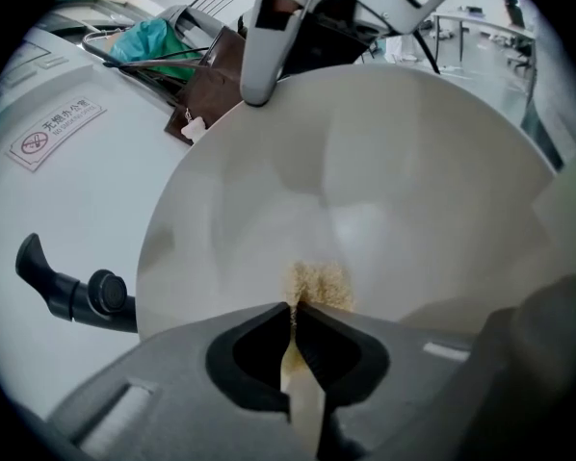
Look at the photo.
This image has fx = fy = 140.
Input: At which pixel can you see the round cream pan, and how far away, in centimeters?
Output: <390, 183>, 10.9 cm
